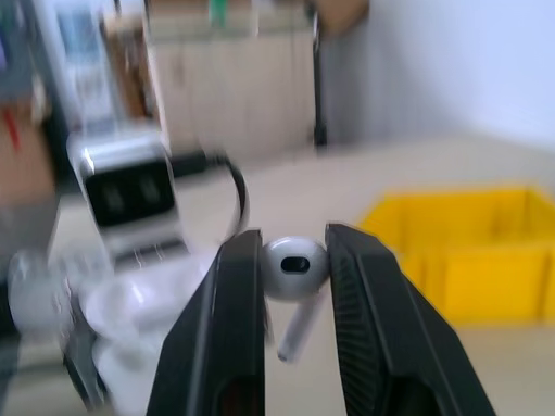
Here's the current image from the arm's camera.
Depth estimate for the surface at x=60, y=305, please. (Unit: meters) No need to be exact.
0.28 m.

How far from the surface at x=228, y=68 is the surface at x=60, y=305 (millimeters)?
835 mm.

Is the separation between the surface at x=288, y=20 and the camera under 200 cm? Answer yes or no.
Yes.

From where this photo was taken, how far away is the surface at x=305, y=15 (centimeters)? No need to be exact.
103 cm.

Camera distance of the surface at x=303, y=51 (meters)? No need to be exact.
1.06 m.

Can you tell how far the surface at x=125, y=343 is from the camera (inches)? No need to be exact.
6 in.

